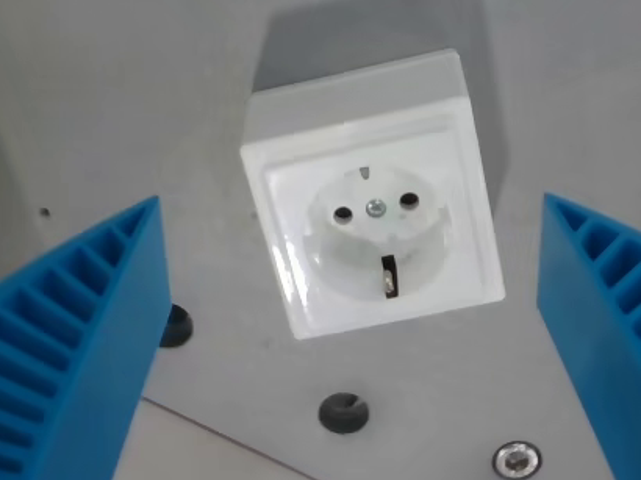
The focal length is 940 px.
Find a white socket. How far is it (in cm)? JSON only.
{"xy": [363, 164], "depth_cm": 24.4}
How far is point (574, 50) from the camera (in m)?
0.28
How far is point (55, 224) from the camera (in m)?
0.31
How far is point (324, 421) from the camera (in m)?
0.34
